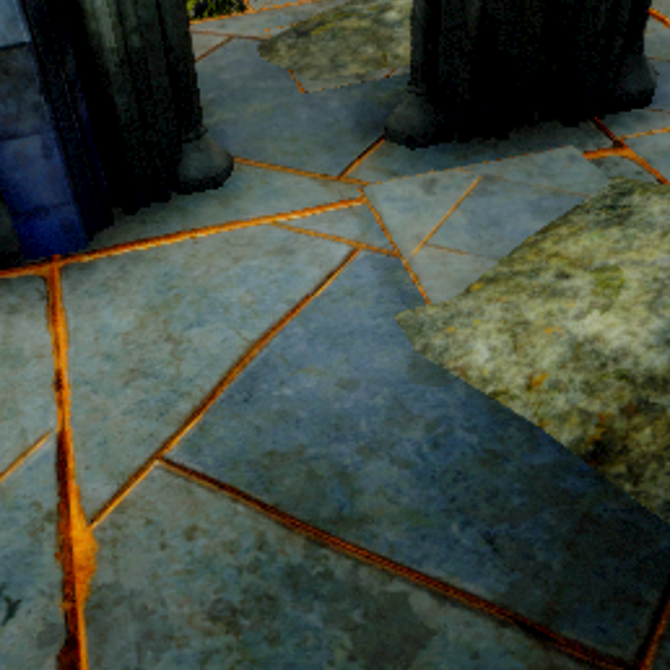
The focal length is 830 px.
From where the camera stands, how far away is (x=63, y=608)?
2271 millimetres

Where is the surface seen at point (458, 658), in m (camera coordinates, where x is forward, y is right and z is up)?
(2.13, 0.33, -0.86)

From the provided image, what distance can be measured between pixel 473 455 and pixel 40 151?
7.23 feet

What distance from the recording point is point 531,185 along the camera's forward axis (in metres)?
4.07

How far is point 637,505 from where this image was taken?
2.55 metres

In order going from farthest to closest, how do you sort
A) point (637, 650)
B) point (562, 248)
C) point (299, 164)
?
point (299, 164), point (562, 248), point (637, 650)

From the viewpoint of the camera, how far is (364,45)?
5.40 m

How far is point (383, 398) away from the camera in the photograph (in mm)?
2963

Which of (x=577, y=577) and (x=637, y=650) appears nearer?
(x=637, y=650)

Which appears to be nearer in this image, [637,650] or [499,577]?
[637,650]

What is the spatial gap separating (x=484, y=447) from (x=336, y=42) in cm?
344

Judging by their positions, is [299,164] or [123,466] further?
[299,164]

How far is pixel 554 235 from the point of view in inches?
145

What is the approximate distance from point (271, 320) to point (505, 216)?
1188 mm

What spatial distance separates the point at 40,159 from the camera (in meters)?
3.58

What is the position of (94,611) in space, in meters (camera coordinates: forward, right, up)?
(2.27, -0.70, -0.81)

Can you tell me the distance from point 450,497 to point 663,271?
1198 millimetres

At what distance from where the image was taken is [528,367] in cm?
298

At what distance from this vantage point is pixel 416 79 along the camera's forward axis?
4.35m

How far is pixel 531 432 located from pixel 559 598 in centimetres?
66

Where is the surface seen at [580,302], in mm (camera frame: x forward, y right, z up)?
(3127, 849, 83)

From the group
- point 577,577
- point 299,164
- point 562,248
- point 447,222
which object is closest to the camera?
point 577,577

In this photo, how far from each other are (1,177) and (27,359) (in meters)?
0.85
